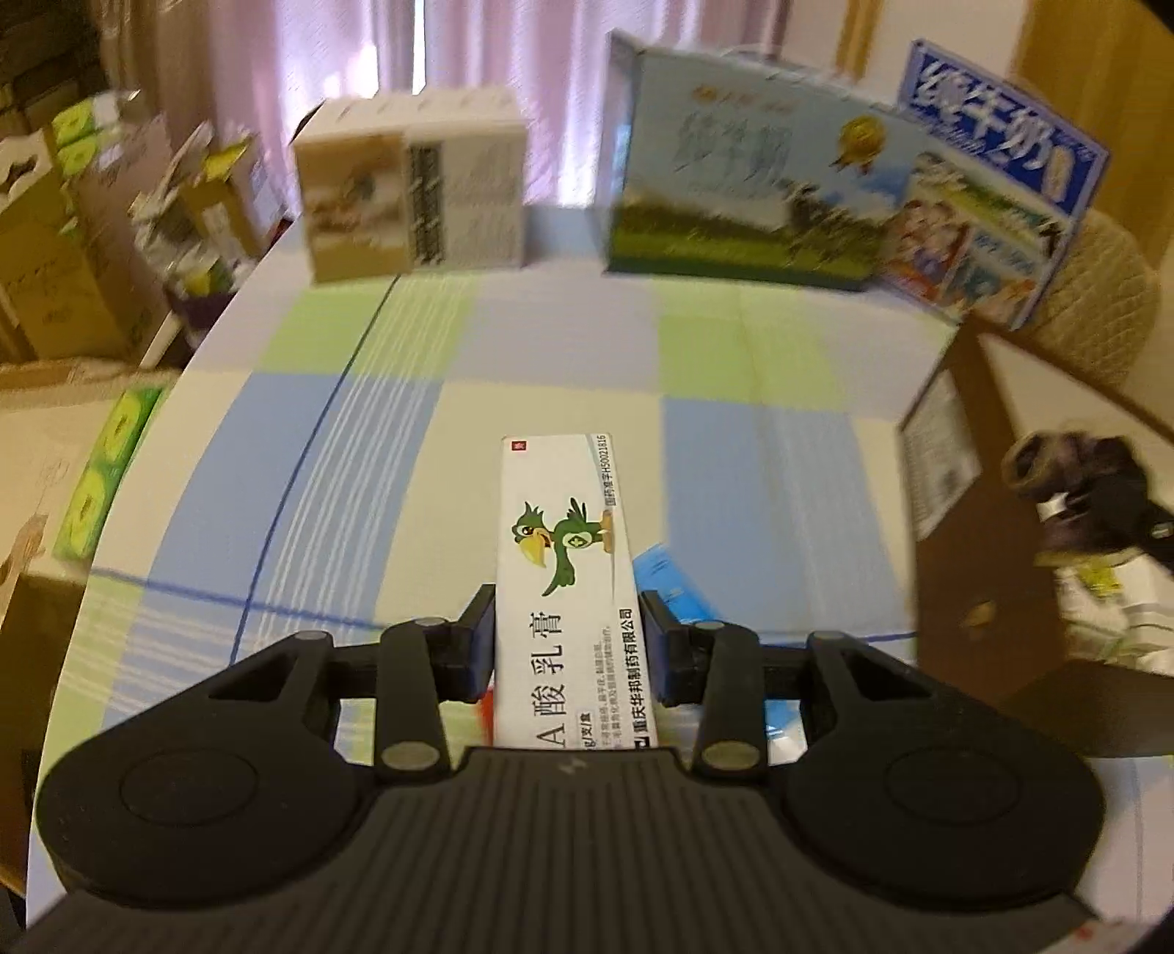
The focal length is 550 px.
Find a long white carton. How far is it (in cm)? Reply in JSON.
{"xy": [572, 667], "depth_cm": 11.7}
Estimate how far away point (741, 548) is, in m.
0.299
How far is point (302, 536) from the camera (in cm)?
27.6
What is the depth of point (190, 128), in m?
1.011
